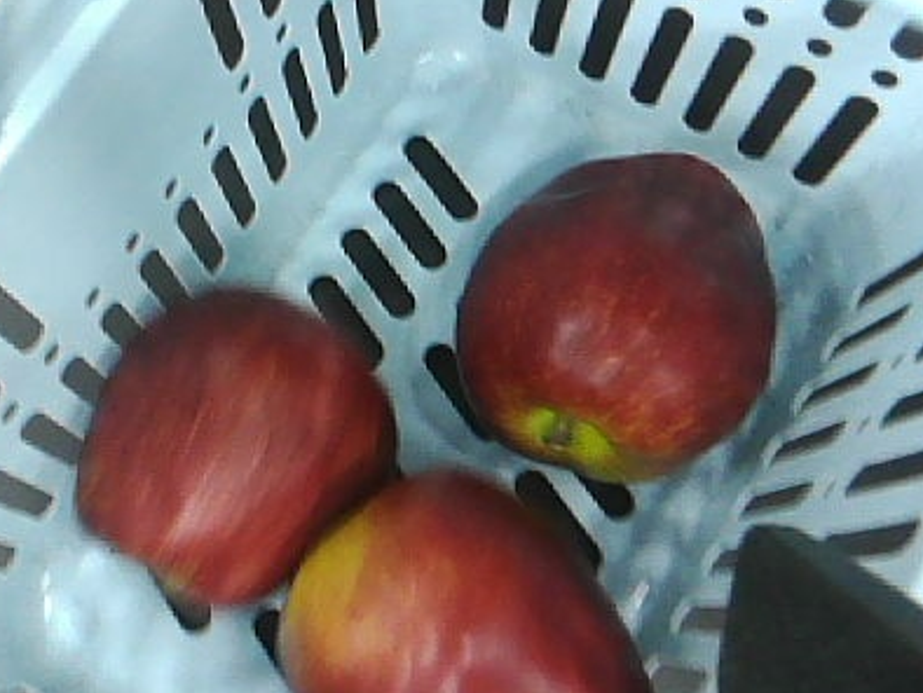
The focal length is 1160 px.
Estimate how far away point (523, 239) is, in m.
0.300
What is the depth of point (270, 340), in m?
0.284
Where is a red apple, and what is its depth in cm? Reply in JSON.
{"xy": [242, 429], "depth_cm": 27.0}
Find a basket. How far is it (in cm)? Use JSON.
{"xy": [383, 10], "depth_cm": 31.2}
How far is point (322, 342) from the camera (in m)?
0.292
